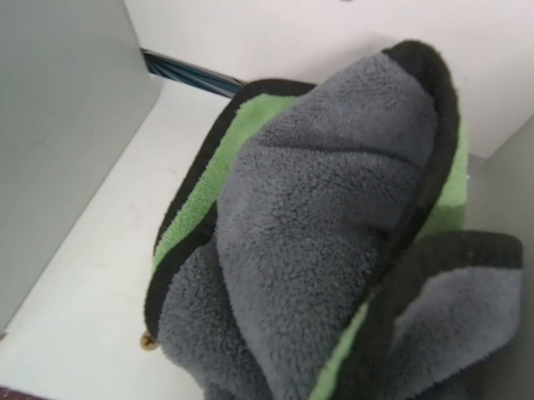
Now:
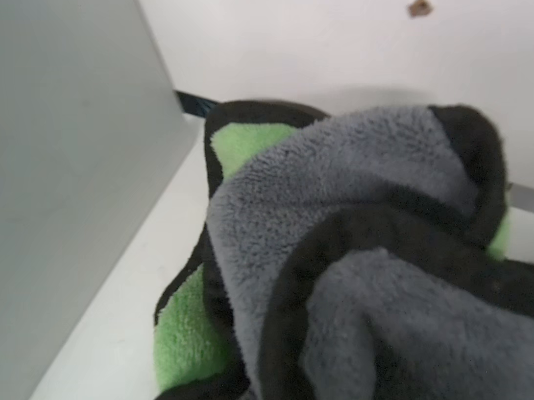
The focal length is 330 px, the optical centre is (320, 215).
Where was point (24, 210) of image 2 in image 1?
[16, 141]
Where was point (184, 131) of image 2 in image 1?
[149, 89]
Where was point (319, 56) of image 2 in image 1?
[271, 26]
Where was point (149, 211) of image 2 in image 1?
[119, 159]
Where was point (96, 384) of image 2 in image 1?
[79, 299]
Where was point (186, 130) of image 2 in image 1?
[151, 88]
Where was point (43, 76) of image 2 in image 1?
[32, 25]
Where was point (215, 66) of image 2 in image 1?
[182, 29]
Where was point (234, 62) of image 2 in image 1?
[200, 26]
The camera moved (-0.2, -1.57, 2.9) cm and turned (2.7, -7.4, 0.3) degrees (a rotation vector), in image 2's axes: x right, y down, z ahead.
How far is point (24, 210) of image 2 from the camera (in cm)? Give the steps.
In image 1: (16, 141)
Lens distortion: small, but non-square pixels can throw off triangulation
Estimated depth ≈ 9.5 cm
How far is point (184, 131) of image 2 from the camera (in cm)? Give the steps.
In image 1: (149, 89)
Lens distortion: small, but non-square pixels can throw off triangulation
Estimated depth ≈ 15.4 cm
